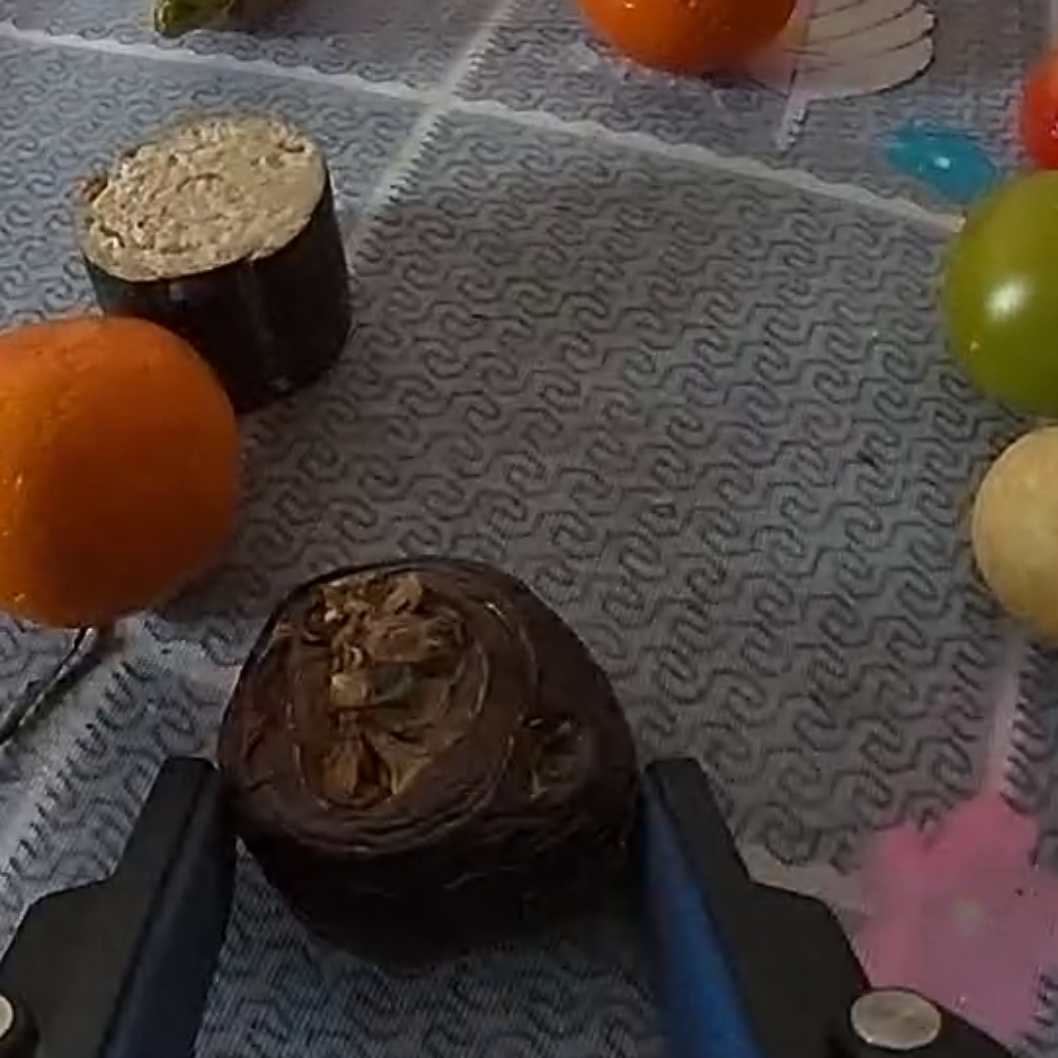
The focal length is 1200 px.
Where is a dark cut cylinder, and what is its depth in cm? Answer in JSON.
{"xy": [209, 231], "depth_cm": 14.7}
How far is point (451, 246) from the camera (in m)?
0.178
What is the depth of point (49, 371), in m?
0.124
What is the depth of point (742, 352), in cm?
16.3
